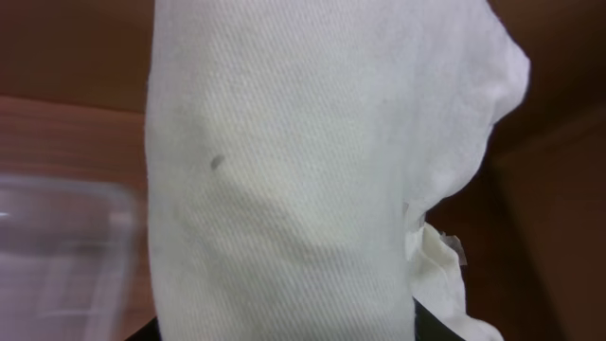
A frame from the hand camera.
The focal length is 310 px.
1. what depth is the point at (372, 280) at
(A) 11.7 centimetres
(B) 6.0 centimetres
(B)
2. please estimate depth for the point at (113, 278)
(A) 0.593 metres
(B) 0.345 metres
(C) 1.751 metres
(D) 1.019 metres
(B)
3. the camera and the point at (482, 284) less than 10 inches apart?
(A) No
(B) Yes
(A)
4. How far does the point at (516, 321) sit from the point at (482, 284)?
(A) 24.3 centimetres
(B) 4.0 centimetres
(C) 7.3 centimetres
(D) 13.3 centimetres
(C)
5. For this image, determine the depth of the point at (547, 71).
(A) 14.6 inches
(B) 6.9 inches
(A)
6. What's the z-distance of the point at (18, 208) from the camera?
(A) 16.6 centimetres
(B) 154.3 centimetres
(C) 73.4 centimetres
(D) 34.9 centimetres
(D)
